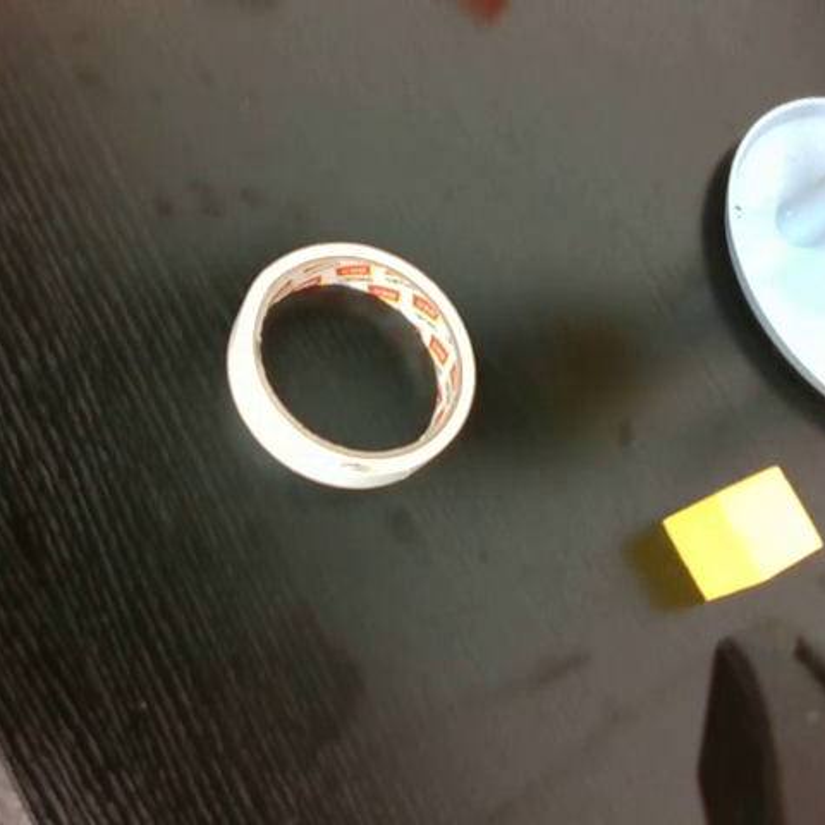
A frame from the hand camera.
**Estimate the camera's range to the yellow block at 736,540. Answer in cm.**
That's 37.4 centimeters.

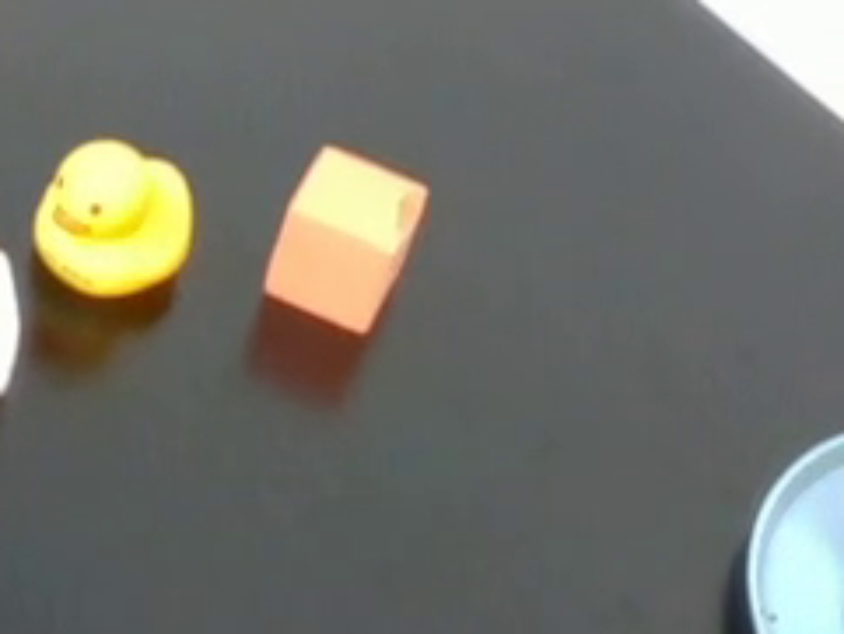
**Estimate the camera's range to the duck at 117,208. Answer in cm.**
That's 61.2 centimeters.

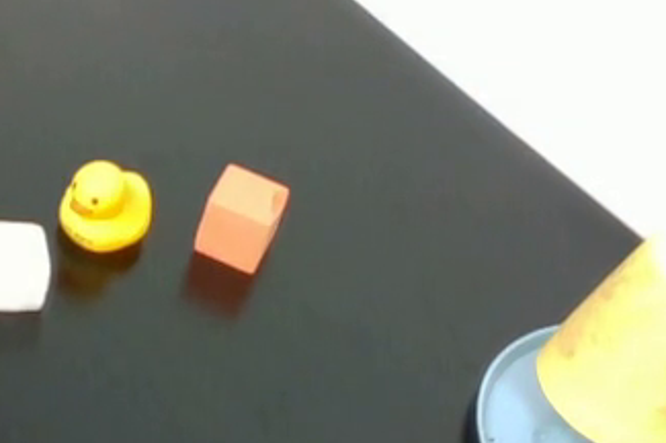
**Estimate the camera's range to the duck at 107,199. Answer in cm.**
That's 61.1 centimeters.

